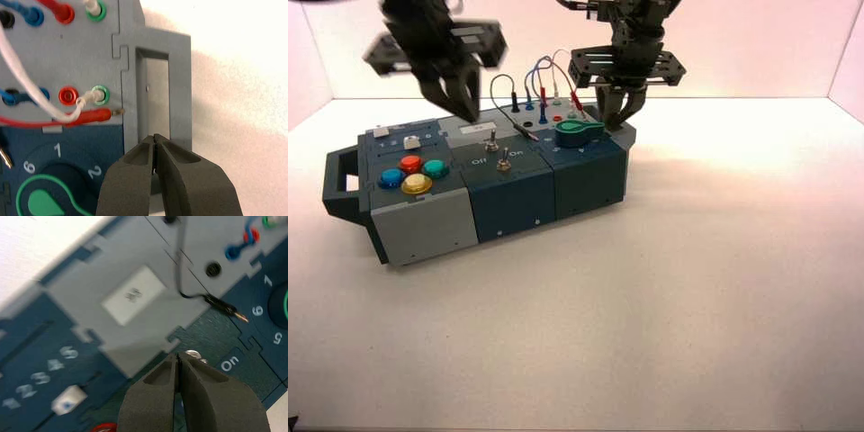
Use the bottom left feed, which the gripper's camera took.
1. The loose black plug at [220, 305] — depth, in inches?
6.4 inches.
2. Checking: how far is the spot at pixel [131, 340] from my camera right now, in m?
0.169 metres.
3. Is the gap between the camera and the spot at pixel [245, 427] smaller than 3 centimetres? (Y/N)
N.
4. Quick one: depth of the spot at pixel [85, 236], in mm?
166 millimetres.
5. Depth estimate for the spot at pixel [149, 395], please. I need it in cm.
7.7 centimetres.
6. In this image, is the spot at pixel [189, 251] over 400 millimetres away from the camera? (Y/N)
N.
